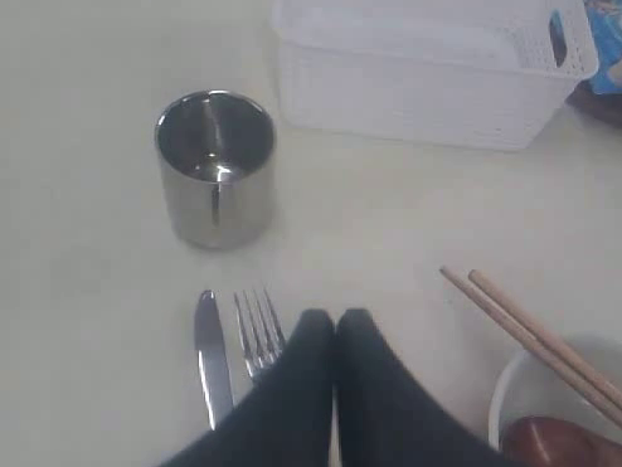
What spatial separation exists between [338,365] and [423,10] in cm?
48.2

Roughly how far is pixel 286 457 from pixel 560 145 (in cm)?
45.9

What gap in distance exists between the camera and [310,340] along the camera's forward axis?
0.101 m

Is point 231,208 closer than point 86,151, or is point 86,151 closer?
point 231,208

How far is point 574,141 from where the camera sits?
475mm

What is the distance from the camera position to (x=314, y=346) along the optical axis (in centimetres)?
9.8

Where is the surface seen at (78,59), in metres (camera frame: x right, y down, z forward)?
(-0.174, -0.131, 0.471)

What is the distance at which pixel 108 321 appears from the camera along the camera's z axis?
366 mm

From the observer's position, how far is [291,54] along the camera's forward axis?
385 millimetres

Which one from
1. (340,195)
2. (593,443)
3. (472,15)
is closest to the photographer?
(593,443)

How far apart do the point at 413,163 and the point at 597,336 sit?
17.8cm

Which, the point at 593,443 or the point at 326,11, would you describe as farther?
the point at 326,11

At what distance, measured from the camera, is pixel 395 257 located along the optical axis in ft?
1.329

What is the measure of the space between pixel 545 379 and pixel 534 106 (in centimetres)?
18.1

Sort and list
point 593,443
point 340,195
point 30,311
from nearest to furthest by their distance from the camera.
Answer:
point 593,443 → point 30,311 → point 340,195

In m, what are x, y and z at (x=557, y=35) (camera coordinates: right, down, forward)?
(0.183, -0.147, 0.449)

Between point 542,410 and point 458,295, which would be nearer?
point 542,410

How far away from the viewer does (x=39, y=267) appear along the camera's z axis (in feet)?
1.247

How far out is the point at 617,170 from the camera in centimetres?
46.3

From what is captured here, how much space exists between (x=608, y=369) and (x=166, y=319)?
0.813 ft

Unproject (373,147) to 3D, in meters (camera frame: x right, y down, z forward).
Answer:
(0.046, -0.063, 0.453)

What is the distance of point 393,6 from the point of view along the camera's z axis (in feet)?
1.697

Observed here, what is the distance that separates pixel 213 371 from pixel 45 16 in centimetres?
32.1
